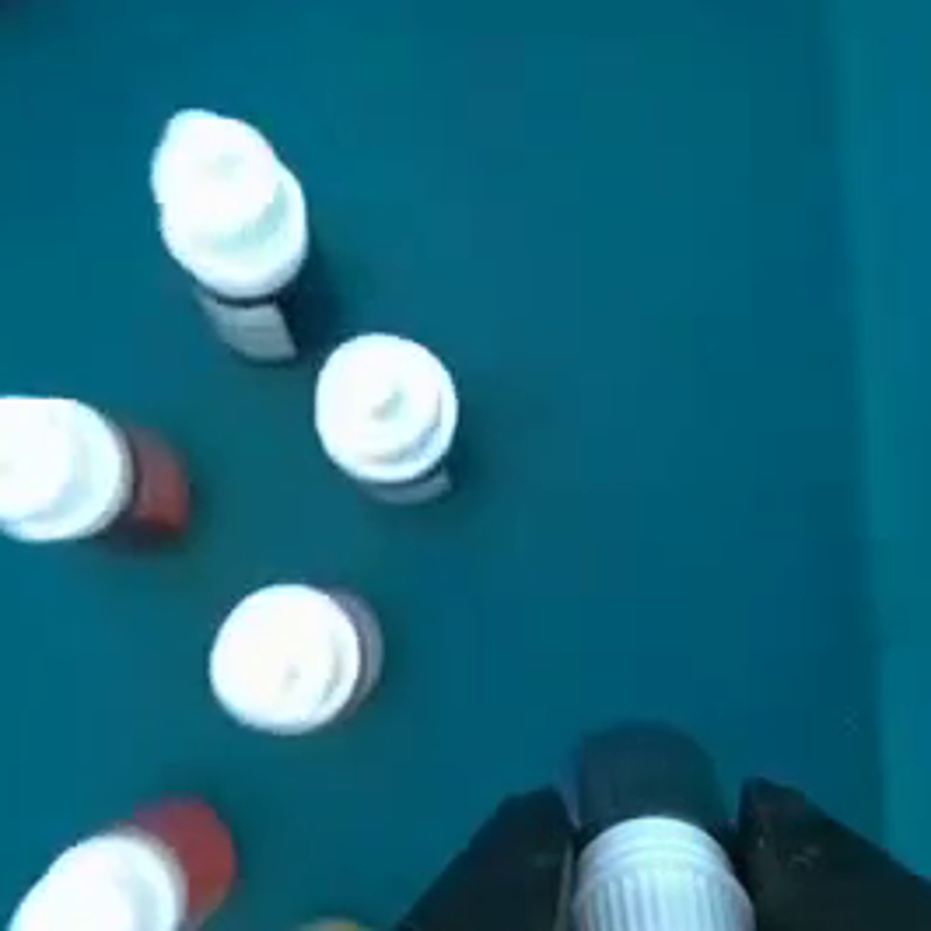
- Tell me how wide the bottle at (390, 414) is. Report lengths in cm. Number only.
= 1.7
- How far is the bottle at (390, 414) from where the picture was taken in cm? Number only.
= 14.0
